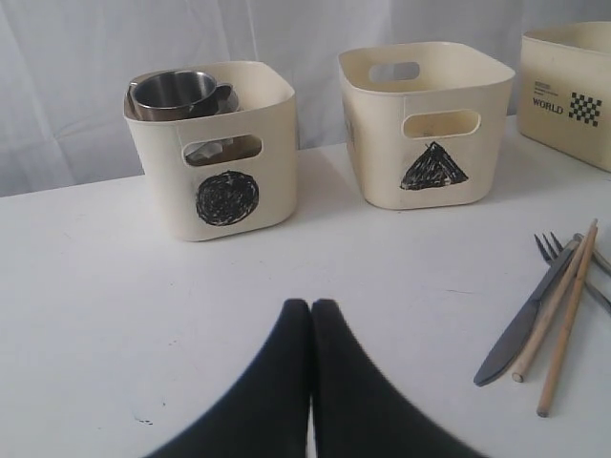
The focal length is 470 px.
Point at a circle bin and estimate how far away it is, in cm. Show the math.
Pixel: (224, 163)
Edge pixels: (142, 165), (295, 133)
Apparent size = √((295 - 142)² + (165 - 133)²) = 156 px
Real size ≈ 16.0 cm
Distance from the camera = focal length × real size / apparent size = 470 × 16.0 / 156 = 48.2 cm
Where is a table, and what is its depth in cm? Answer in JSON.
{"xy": [143, 316], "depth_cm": 42.1}
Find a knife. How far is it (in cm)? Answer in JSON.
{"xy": [520, 332], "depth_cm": 36.7}
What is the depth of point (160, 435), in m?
0.312
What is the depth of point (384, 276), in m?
0.445
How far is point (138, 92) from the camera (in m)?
0.477
